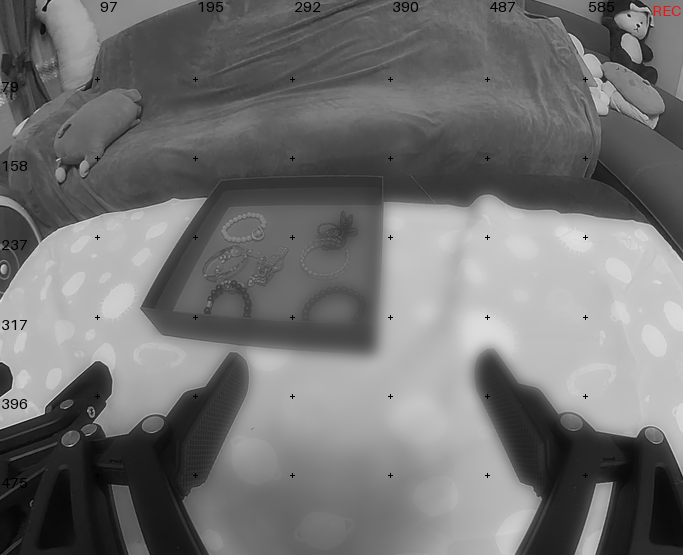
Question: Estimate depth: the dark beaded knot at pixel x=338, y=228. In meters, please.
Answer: 0.413 m

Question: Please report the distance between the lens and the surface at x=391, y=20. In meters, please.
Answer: 0.999 m

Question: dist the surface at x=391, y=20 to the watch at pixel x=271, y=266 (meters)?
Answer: 1.220 m

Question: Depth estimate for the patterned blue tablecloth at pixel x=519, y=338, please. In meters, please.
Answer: 0.291 m

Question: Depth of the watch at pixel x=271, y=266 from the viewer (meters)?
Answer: 0.378 m

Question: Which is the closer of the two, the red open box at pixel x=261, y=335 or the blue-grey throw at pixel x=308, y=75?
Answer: the red open box

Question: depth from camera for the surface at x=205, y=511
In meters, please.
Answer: 0.200 m

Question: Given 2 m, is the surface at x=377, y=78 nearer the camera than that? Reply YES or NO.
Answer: YES

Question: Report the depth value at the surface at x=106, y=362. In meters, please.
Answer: 0.303 m

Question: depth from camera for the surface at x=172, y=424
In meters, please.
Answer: 0.072 m

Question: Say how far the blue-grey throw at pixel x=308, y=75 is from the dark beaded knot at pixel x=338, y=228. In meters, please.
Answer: 0.937 m

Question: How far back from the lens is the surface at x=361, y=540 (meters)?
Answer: 0.184 m

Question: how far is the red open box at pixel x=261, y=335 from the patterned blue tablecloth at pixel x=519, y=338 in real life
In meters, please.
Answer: 0.253 m

